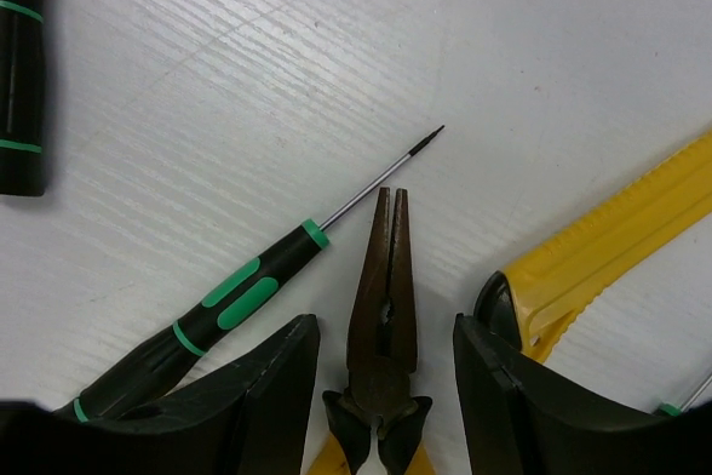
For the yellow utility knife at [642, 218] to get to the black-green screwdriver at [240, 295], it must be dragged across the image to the left.
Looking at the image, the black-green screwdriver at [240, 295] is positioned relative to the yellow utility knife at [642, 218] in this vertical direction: down.
